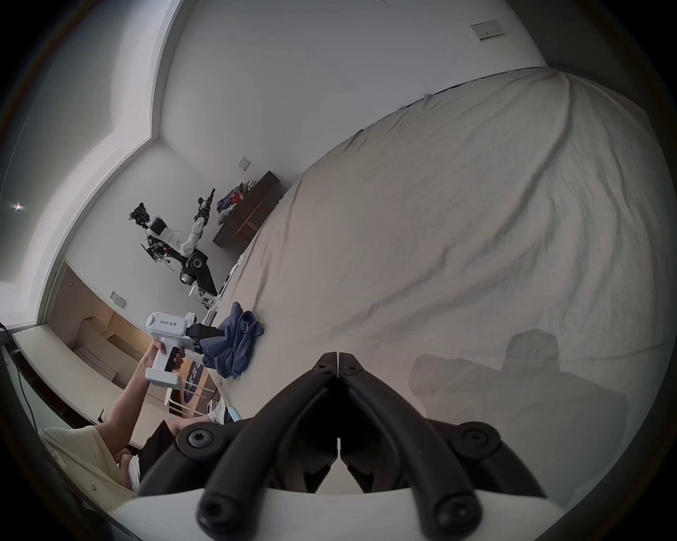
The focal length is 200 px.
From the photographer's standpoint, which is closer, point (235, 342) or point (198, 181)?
point (235, 342)

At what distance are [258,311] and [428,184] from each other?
0.486 meters

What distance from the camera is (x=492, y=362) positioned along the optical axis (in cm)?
12.3

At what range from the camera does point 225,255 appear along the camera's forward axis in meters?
2.168

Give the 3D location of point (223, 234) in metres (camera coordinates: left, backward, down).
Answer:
(1.163, -1.784, -0.365)

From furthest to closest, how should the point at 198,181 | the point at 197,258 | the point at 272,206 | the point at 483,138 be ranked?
1. the point at 198,181
2. the point at 272,206
3. the point at 197,258
4. the point at 483,138

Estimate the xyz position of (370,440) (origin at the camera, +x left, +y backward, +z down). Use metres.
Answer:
(-0.013, -0.061, 0.068)

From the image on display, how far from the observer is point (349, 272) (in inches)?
12.90

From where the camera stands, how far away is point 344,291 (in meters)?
0.308

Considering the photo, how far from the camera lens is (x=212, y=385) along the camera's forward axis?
1.554 meters

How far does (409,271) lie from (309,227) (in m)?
0.410

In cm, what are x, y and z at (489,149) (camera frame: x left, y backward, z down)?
(-27.4, -24.9, -22.1)

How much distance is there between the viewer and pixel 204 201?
136.5cm

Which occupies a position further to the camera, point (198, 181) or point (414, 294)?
point (198, 181)

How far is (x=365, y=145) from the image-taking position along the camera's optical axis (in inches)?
30.39

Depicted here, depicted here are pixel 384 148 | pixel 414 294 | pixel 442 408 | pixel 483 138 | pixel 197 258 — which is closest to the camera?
pixel 442 408

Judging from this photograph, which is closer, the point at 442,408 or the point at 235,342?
the point at 442,408

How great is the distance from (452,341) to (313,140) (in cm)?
153.6

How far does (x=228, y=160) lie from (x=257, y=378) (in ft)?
6.935

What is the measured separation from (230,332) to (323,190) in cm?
59.3

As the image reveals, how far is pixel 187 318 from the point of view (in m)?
0.405

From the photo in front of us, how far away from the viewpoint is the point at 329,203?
0.594m

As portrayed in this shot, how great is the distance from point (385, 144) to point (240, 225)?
1.347 metres
